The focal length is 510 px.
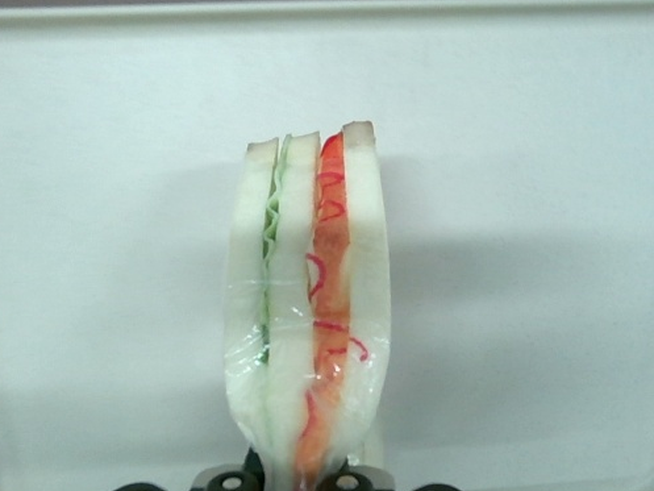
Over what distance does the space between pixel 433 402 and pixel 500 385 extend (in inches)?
1.44

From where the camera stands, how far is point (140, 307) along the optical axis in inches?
9.71

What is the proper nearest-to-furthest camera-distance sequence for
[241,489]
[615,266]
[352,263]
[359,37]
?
[241,489] < [352,263] < [359,37] < [615,266]

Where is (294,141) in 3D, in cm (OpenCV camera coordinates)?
(-1.0, -3.3, 16.6)

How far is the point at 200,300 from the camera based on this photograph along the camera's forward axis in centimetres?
24.7

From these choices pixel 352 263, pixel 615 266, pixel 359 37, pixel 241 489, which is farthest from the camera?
pixel 615 266

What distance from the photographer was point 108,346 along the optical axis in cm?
24.9

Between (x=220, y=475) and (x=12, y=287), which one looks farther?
(x=12, y=287)

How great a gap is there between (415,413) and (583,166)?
14.9cm

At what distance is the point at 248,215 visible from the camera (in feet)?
0.48

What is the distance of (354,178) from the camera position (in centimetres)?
15.2

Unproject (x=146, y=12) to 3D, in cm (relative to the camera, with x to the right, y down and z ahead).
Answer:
(-7.7, -9.9, 22.6)

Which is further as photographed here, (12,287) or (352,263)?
(12,287)

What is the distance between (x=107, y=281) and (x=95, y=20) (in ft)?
0.37

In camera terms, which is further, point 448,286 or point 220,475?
point 448,286

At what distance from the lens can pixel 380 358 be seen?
0.418 ft

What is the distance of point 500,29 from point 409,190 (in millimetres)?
81

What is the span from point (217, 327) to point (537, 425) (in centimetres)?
17.7

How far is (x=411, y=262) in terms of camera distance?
24.8 centimetres

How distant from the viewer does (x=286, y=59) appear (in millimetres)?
232

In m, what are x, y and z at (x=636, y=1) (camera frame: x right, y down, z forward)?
(0.140, -0.110, 0.233)

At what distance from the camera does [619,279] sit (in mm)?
254
